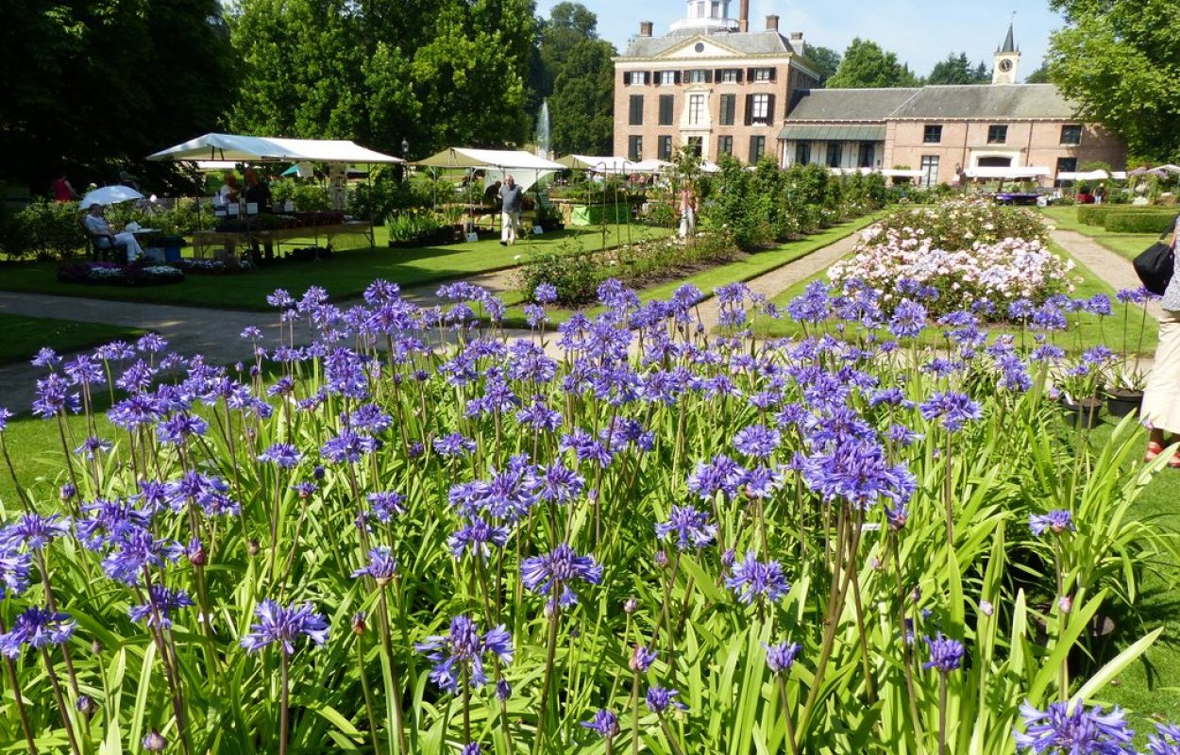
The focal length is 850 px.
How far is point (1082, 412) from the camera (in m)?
6.574
